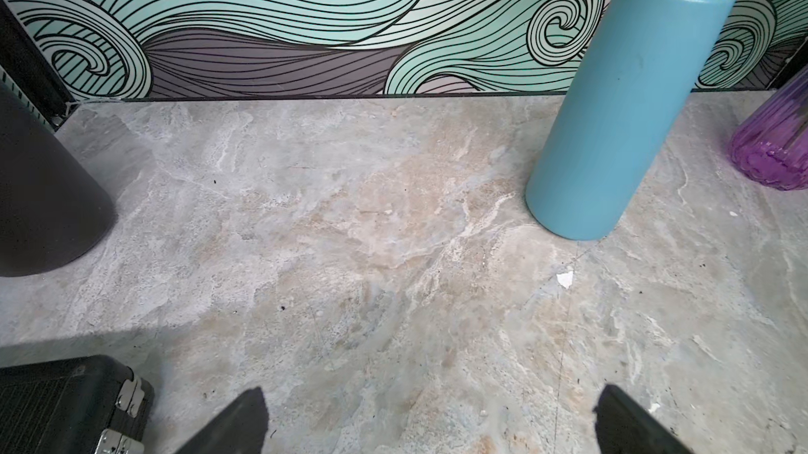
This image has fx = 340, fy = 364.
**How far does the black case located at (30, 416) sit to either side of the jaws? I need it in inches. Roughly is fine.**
Left 8 in.

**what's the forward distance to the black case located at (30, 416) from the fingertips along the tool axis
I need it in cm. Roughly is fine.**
Around 5 cm.

